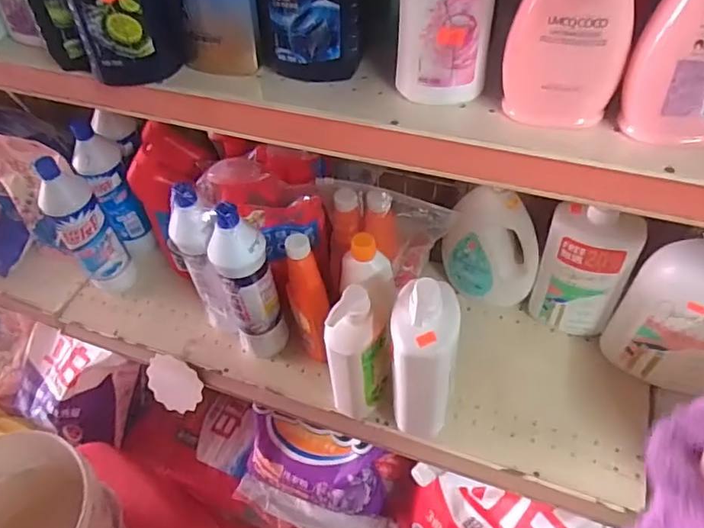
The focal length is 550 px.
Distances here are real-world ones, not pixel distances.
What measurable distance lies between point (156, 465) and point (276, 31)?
0.939 metres

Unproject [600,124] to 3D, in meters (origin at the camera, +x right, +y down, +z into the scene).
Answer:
(0.199, -0.112, 0.444)

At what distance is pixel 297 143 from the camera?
549 mm

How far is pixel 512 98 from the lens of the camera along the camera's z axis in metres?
0.453

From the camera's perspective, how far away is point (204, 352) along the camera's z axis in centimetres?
84.3

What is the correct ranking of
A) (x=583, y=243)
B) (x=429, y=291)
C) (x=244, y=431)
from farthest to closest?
(x=244, y=431)
(x=583, y=243)
(x=429, y=291)

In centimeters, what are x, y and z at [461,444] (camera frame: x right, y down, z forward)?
(14.1, 23.2, 72.6)

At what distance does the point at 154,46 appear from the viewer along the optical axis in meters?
0.492

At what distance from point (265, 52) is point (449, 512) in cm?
75.1

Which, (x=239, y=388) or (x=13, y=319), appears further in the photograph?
(x=13, y=319)

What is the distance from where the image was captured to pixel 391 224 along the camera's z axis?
0.747 meters

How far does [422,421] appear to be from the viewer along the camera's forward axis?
0.691 m

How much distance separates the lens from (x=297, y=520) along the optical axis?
40.69 inches

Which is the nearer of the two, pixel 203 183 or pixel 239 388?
pixel 203 183

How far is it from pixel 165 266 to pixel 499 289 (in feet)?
1.758

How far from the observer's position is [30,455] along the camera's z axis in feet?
2.462

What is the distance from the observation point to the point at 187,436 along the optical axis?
45.19 inches

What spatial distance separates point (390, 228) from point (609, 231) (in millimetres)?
269

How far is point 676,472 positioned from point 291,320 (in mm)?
640

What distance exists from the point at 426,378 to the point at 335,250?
0.831 ft

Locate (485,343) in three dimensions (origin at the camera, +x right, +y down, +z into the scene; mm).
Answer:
(197, 117, 827)

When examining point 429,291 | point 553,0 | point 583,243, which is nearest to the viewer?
point 553,0

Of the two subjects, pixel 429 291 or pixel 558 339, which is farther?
pixel 558 339
